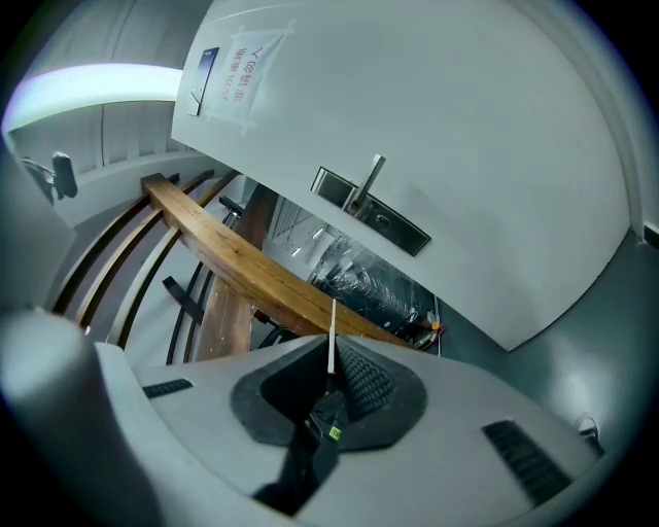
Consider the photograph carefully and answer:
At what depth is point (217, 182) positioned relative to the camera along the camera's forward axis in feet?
3.283

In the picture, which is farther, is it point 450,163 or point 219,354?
point 219,354

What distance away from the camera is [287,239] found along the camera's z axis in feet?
13.615

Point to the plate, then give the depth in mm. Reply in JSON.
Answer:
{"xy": [372, 214], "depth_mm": 388}

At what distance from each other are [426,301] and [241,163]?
151.0 cm

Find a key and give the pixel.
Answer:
[333,335]

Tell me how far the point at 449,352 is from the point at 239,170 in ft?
5.068

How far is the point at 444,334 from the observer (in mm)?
980

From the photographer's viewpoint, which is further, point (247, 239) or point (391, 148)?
point (247, 239)

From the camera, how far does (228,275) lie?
59.1 cm

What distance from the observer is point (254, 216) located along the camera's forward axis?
1.063m

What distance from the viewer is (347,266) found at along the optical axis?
1093mm

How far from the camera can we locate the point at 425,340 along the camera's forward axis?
1.003 metres

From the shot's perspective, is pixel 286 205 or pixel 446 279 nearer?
pixel 446 279

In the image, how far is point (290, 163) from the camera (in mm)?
386

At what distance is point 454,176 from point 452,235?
0.148 metres

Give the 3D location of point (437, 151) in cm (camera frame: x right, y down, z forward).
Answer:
(23.3, -24.3, 26.1)

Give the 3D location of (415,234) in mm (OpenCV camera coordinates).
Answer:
(222, -73, 378)

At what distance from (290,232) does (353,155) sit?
4097mm
